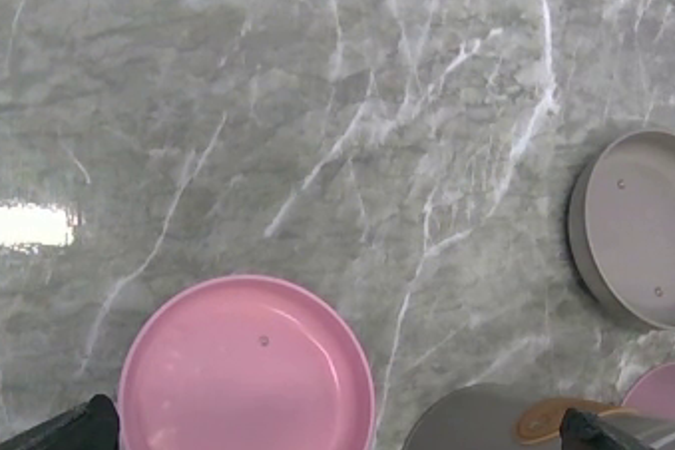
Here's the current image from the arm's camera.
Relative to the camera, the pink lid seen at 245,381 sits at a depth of 353mm.
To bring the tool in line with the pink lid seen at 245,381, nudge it left.
